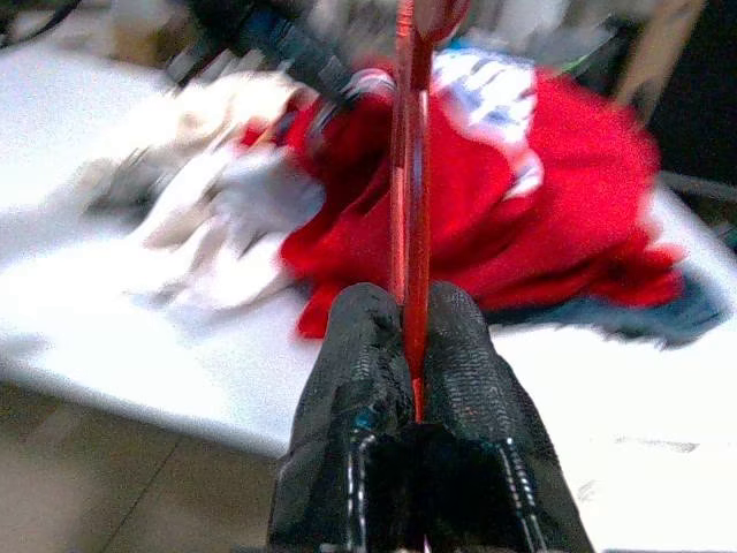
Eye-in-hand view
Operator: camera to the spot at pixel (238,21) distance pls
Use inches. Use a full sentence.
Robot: The estimated depth of the spot at pixel (238,21) from the camera is 10.9 inches.
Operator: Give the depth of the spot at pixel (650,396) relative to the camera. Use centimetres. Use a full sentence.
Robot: In this image, the depth of the spot at pixel (650,396) is roughly 26.5 centimetres.
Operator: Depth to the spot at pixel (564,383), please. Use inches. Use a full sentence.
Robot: The range from the camera to the spot at pixel (564,383) is 10.6 inches.
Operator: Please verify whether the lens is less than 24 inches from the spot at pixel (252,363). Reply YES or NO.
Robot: YES.
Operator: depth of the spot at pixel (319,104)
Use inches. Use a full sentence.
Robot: The distance from the camera to the spot at pixel (319,104) is 12.5 inches.
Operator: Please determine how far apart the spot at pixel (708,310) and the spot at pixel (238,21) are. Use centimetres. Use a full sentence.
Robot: The distance separating the spot at pixel (708,310) and the spot at pixel (238,21) is roughly 36.7 centimetres.
